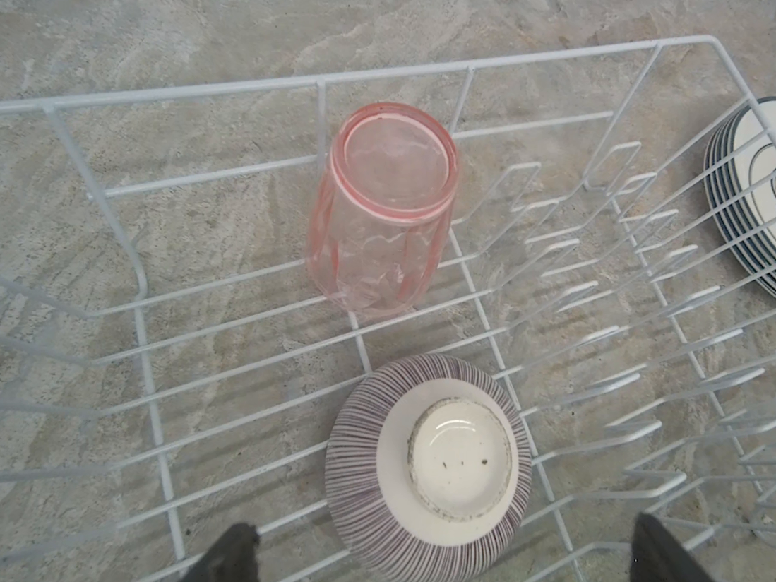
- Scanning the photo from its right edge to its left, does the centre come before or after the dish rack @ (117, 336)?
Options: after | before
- before
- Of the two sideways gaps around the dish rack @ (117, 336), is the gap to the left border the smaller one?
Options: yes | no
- yes
